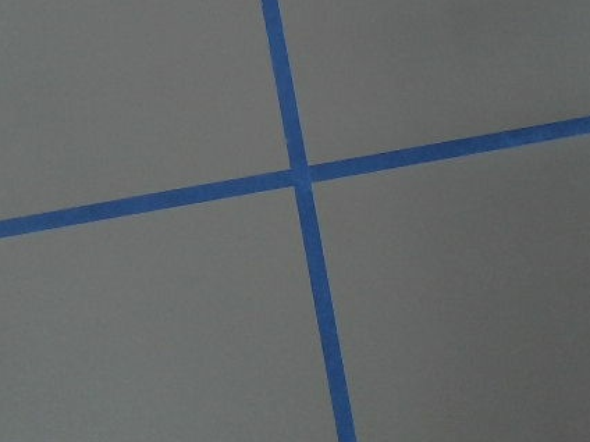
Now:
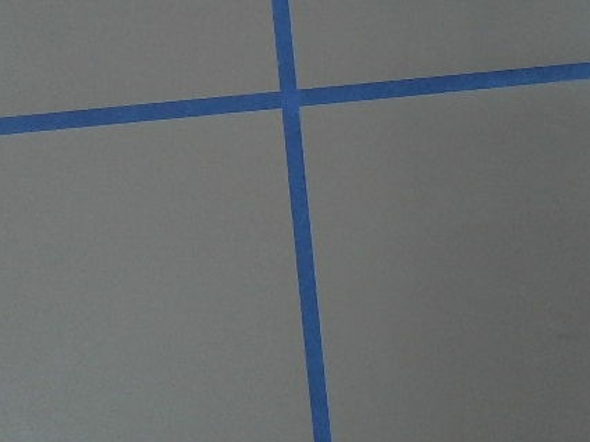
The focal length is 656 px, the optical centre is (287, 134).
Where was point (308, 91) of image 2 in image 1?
[318, 166]
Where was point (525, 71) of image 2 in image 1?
[539, 128]
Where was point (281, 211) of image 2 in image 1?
[302, 293]
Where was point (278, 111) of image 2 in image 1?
[291, 190]
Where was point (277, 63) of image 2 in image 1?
[285, 141]
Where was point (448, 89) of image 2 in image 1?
[462, 153]
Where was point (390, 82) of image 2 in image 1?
[402, 151]
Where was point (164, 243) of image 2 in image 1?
[185, 335]
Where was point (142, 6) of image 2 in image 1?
[145, 94]
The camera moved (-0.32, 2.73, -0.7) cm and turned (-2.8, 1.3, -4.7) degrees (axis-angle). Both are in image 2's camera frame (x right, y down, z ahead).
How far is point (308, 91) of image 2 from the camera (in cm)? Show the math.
Match in image 1: (318, 166)
Lens distortion: small
Corrected for the turn = (318, 166) rotated by (2.8, -1.3, 4.7) degrees = (302, 136)
Disparity in y = 136 - 91 = 45 px
Pixels from centre = 136 - 134 = 2 px
Depth = (focal length * move down - pixels from centre * move ahead) / disparity = (656 * 2.73 - 2 * (-0.7)) / 45 = (1790.88 - (-1.4)) / 45 = 1792.28 / 45 = 39.8 cm
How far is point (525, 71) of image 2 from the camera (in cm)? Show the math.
Match in image 1: (539, 128)
Lens distortion: small
Corrected for the turn = (539, 128) rotated by (2.8, -1.3, 4.7) degrees = (523, 116)
Disparity in y = 116 - 71 = 45 px
Pixels from centre = 116 - 134 = -18 px
Depth = (focal length * move down - pixels from centre * move ahead) / disparity = (656 * 2.73 - (-18) * (-0.7)) / 45 = (1790.88 - 12.6) / 45 = 1778.28 / 45 = 39.5 cm
